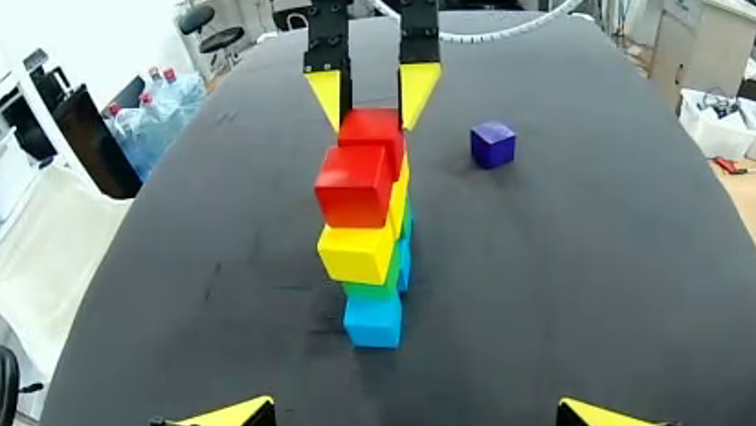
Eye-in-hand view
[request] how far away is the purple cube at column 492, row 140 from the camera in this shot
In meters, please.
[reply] Somewhere near 0.323 meters.
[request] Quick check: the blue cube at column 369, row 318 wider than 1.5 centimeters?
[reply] yes
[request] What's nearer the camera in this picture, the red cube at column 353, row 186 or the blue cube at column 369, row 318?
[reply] Going with the red cube.
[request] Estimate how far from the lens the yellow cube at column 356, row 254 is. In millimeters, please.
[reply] It's roughly 188 millimeters from the lens.
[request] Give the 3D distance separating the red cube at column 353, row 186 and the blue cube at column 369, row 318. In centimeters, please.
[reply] It comes to 8.9 centimeters.
